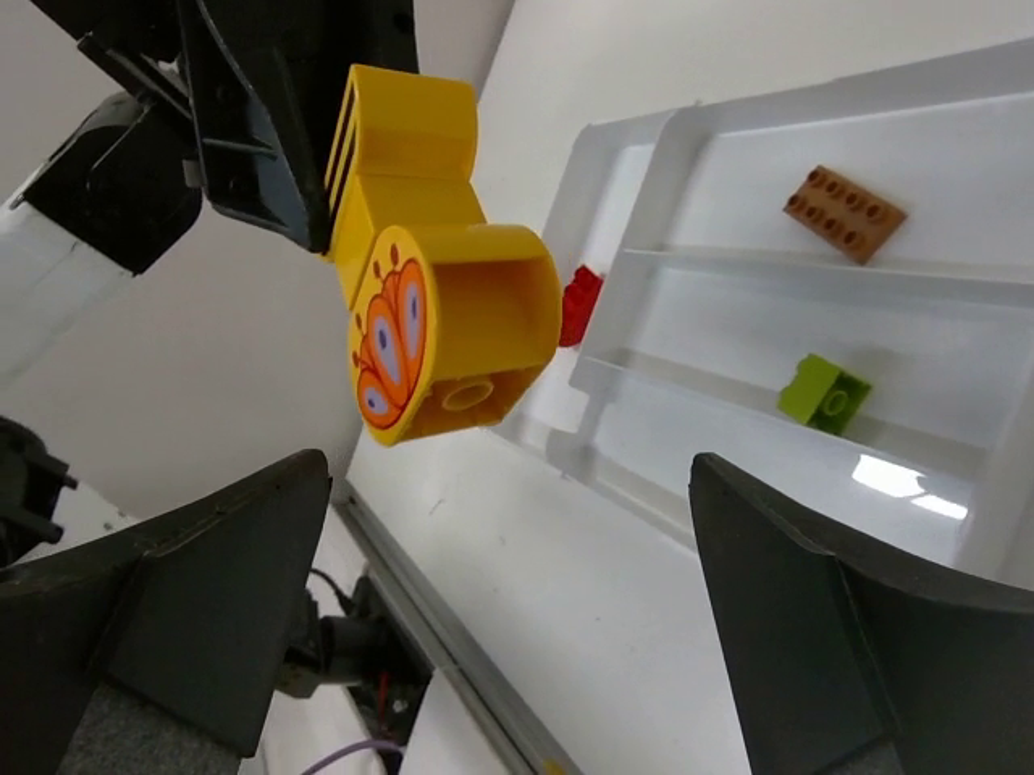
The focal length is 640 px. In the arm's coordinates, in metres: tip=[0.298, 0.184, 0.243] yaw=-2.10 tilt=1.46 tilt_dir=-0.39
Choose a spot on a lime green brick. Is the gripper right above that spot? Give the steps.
Lime green brick: pixel (824, 396)
Spot straight below the gripper: (933, 589)
Gap right in the image ≈ -0.010 m
Gap up in the image ≈ 0.087 m
Image right, in the arm's axes = (cos(yaw), sin(yaw)) = (cos(-2.10), sin(-2.10)) = (-0.505, -0.863)
Image up, in the arm's axes = (-sin(yaw), cos(yaw)) = (0.863, -0.505)
Move = gap right × image right + gap up × image up = -0.010 × (-0.505, -0.863) + 0.087 × (0.863, -0.505) = (0.080, -0.035) m
New position = tip + move = (0.298, 0.184) + (0.080, -0.035) = (0.378, 0.149) m
Distance to move = √(0.080² + (-0.035)²) = 0.087 m
Lined up (within 0.02 m)? 0.087 ≥ 0.02, so no
